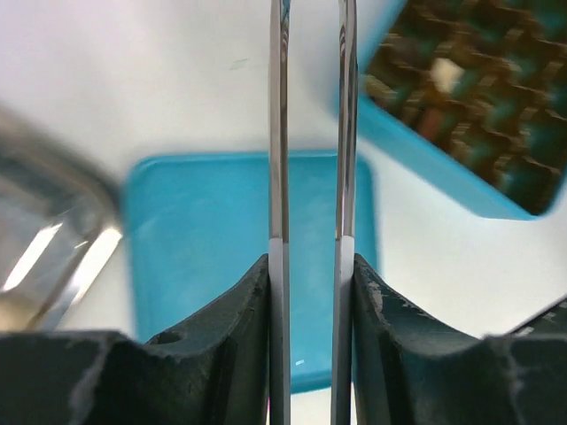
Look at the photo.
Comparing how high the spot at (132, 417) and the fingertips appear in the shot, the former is lower.
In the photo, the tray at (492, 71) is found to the right of the gripper.
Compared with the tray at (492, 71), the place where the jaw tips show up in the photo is lower.
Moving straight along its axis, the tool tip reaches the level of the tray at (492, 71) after 20.0 cm.
